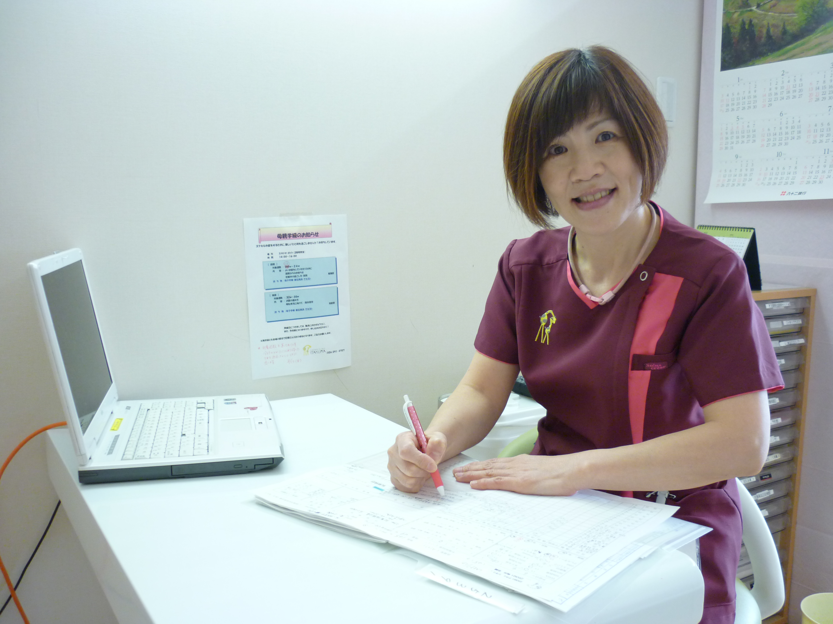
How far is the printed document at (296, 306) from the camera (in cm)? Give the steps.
Opposite edges: (292, 216), (298, 373)
True span: about 30.0 cm
Apparent span = sqrt((298 - 292)^2 + (373 - 216)^2) = 157 px
Focal length: about 790 px
Distance from the camera = focal length * true span / apparent span = 790 * 30.0 / 157 = 151.0 cm
